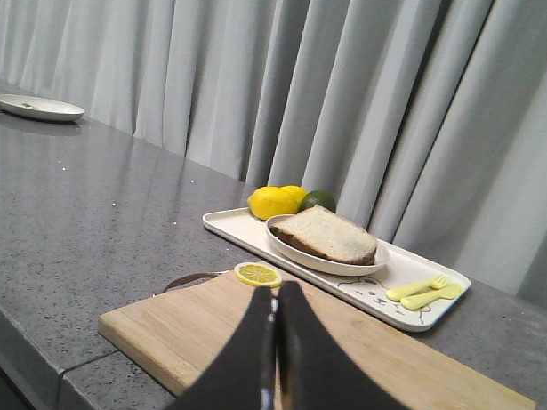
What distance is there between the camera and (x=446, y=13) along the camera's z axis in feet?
2.572

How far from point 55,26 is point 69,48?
14.1 centimetres

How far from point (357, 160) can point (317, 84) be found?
202 mm

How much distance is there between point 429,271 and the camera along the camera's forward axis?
0.714 m

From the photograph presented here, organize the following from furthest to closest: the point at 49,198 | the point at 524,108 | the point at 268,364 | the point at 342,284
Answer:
1. the point at 524,108
2. the point at 49,198
3. the point at 342,284
4. the point at 268,364

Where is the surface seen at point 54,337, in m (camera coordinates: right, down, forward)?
(-0.181, 0.110, 0.368)

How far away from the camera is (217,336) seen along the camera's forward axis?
39.0 centimetres

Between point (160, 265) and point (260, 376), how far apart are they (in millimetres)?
482

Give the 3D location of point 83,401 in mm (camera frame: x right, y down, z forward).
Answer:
(-135, 139, 315)

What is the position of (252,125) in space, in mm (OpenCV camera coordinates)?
(-52, -192, 1058)

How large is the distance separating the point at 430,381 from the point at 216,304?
0.211 m

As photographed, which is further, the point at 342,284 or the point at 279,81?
the point at 279,81

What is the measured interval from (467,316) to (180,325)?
0.400m

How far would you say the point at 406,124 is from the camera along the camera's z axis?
82.0 cm

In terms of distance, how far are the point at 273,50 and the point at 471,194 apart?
0.509 m

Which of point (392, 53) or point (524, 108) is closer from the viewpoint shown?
point (524, 108)

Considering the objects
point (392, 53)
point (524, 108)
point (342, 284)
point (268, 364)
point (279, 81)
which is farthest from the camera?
point (279, 81)

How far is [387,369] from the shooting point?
40.2 centimetres

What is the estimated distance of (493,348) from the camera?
526 mm

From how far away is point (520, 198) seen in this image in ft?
2.407

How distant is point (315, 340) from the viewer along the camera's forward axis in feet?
0.274

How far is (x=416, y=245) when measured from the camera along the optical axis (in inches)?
32.61

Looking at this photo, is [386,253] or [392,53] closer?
[386,253]
